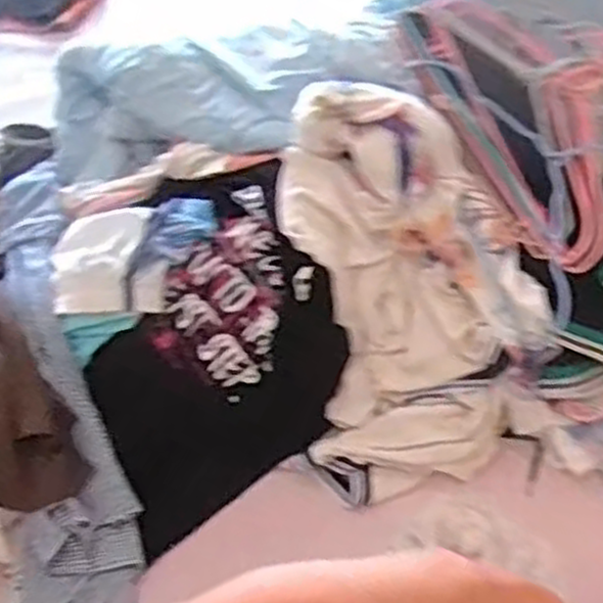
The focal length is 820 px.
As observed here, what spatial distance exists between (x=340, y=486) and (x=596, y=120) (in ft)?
1.89

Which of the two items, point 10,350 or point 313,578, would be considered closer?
point 313,578

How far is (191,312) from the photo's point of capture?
1.03 meters

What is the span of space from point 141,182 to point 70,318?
0.22m

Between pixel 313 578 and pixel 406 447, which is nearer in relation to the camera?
pixel 313 578

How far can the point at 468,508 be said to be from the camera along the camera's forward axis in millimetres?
991

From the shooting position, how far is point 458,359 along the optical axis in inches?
40.03

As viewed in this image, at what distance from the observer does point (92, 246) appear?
1070 mm

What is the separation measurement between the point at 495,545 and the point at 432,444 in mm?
141

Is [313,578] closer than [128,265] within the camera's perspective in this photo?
Yes

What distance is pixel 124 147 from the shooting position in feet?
3.99

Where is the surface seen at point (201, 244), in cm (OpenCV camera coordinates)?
(-12.6, -7.2, 104.6)

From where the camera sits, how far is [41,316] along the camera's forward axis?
105.2cm

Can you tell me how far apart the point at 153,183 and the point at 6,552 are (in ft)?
1.65

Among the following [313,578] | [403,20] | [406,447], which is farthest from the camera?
[403,20]

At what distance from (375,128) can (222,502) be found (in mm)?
508

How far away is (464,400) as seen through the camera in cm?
100.9

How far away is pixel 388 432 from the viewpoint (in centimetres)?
102.1

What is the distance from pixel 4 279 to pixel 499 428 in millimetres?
669

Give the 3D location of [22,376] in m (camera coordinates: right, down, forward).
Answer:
(-0.344, 0.093, 1.031)

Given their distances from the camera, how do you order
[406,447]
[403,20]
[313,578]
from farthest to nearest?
[403,20]
[406,447]
[313,578]

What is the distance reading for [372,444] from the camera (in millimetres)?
1020

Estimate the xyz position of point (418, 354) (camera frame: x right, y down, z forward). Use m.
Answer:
(0.148, 0.067, 1.029)
